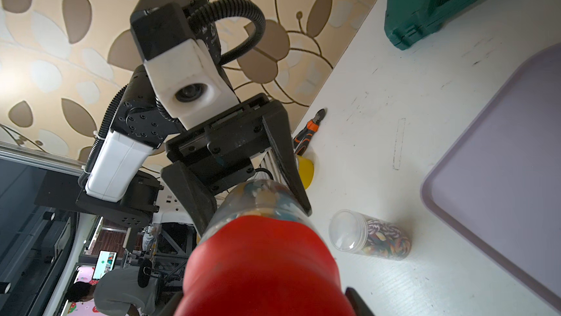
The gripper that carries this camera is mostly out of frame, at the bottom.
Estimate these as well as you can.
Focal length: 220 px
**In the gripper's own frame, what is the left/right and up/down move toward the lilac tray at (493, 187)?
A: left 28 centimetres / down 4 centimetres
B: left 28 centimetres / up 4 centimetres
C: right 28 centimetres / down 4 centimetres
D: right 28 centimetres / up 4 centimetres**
C

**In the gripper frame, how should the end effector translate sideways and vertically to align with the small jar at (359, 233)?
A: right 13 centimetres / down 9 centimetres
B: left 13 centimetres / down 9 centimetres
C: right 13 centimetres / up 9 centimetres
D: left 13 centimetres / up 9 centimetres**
A

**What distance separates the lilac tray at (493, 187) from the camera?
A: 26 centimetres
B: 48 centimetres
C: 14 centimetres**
A

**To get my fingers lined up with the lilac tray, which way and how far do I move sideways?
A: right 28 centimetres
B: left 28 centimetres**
A

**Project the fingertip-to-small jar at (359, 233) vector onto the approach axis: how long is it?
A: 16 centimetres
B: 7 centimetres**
A

